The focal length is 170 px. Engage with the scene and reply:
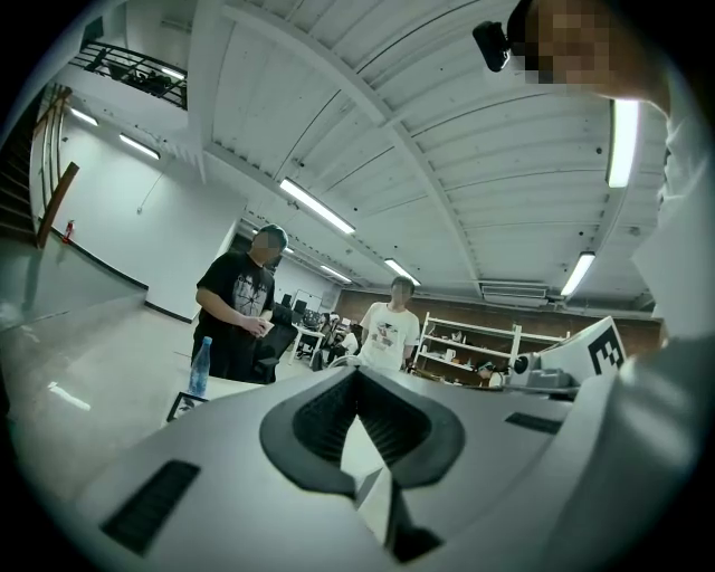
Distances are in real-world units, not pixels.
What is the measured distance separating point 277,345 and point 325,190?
7.166 ft

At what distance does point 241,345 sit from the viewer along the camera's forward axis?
89.1cm

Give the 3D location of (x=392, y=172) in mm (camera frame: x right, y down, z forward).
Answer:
(420, -1273, 1683)

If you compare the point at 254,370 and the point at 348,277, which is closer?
the point at 254,370

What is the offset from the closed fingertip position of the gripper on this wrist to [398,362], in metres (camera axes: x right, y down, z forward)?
(0.322, 0.555, 1.107)

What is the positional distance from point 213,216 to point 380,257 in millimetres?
3769

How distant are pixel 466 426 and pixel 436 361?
441.3cm

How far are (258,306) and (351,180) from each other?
74.17 inches

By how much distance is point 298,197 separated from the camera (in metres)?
1.95

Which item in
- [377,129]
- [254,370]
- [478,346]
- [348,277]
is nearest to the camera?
[377,129]

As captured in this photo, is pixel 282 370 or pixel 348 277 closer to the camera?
pixel 282 370

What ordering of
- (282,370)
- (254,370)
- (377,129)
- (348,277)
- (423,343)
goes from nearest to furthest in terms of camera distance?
(377,129), (254,370), (282,370), (423,343), (348,277)

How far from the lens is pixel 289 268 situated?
4925 millimetres

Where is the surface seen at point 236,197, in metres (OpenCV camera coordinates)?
(-2.565, -1.879, 2.930)

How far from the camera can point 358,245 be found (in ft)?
11.51

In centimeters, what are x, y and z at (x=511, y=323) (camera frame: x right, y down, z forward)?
(341.2, 86.0, 287.1)

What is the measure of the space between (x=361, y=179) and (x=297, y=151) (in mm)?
883

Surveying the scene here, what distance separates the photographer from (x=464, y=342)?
3095 mm

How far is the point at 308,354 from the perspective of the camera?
146.99 inches

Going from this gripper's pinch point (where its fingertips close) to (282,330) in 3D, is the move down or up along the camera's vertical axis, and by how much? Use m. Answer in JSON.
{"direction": "down", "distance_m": 0.394}

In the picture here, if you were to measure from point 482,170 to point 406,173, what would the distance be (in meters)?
0.80

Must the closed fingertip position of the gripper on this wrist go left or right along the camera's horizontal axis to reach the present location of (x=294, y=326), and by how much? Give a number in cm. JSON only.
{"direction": "left", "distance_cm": 60.6}

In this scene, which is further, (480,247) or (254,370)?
(480,247)

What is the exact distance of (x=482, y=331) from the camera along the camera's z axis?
3.12 metres

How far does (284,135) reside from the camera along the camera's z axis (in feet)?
4.92

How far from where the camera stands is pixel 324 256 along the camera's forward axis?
5.04 m

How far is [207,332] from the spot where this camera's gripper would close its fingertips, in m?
1.08
